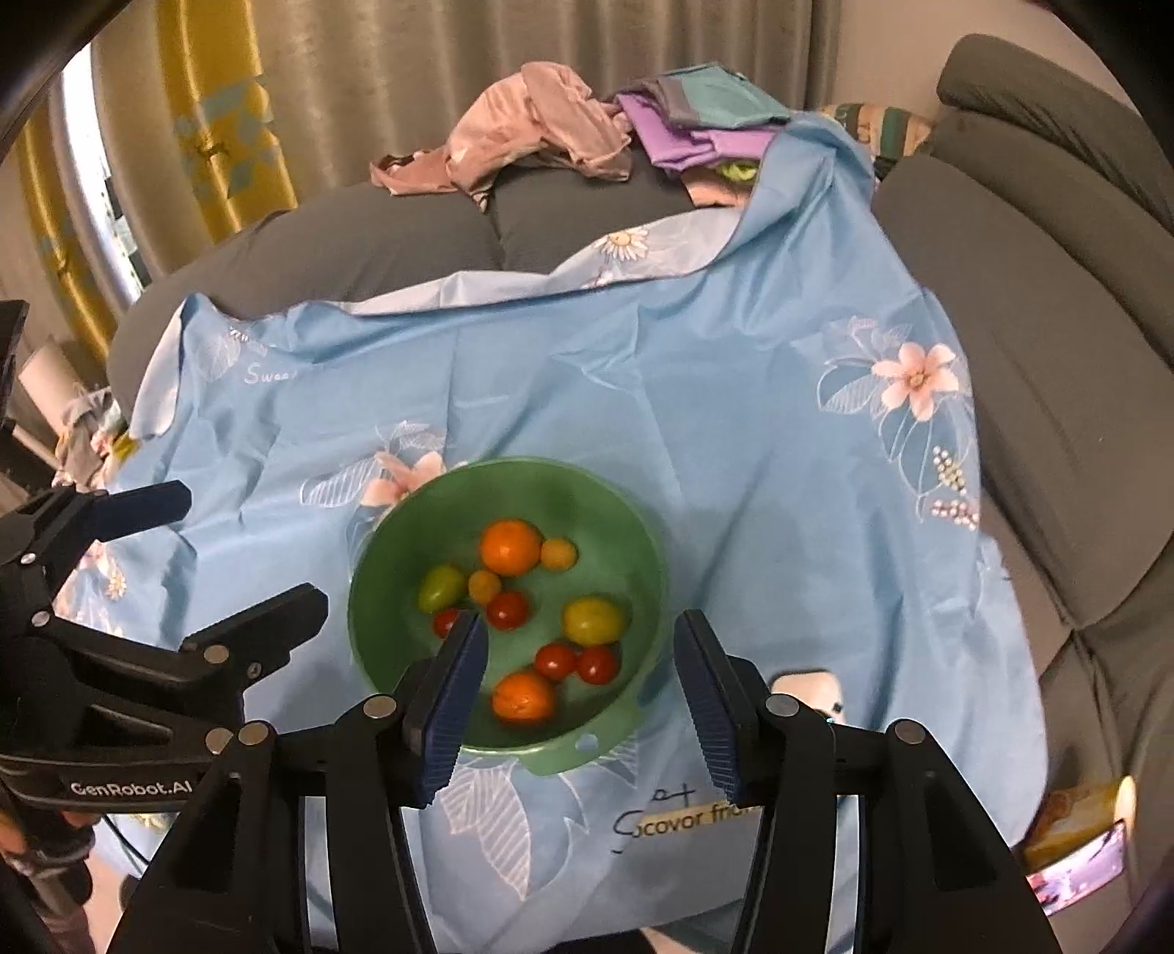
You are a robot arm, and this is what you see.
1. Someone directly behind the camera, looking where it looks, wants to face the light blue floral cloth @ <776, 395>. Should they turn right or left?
right
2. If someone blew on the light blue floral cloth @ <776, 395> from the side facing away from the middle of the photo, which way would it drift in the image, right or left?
left
